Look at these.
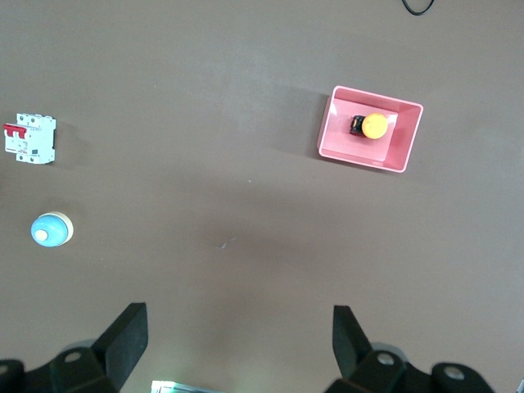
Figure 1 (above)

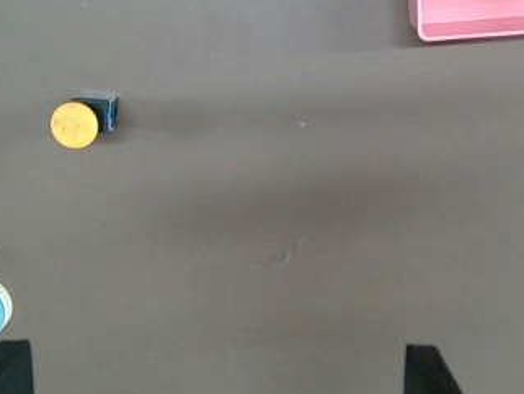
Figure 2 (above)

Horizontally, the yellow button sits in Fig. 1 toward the right.
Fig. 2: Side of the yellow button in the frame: left.
